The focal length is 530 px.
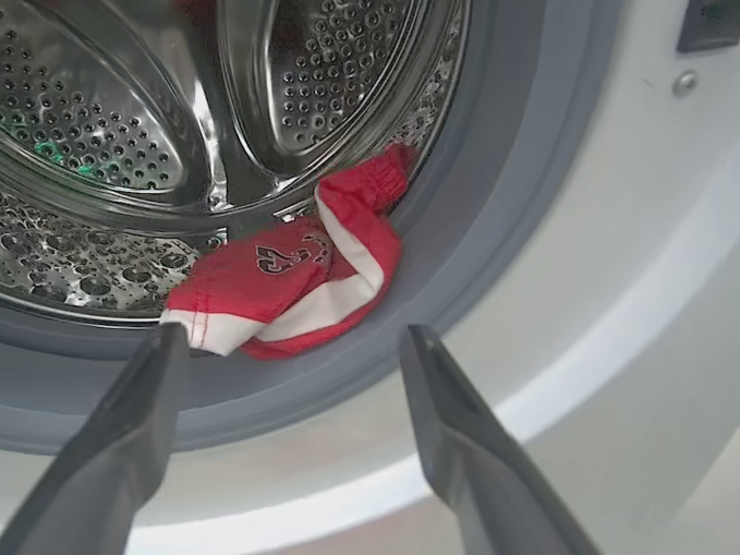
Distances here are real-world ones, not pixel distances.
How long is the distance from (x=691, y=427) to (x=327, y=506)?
0.628 feet

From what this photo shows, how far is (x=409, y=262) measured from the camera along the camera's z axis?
0.211 metres

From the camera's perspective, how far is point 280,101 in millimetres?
484

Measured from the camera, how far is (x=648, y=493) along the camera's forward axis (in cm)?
33.3

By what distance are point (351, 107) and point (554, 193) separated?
0.339 metres

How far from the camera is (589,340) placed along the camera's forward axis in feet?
0.758

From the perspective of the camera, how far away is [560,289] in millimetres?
222

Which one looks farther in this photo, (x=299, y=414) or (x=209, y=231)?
(x=209, y=231)

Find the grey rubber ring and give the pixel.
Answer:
[511,143]

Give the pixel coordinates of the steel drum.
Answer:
(41, 87)

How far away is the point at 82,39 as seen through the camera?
0.411 meters

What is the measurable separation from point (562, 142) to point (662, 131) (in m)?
0.035

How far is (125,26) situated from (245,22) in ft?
0.317

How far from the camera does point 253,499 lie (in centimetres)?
25.5

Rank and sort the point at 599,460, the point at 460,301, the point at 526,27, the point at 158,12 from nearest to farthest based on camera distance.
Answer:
the point at 526,27
the point at 460,301
the point at 599,460
the point at 158,12

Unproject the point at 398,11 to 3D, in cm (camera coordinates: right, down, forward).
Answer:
(2.3, -21.9, 44.9)

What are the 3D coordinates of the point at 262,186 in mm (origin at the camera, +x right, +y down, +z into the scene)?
(-108, -89, 526)

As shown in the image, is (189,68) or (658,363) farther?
(189,68)

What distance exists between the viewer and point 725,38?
0.559ft
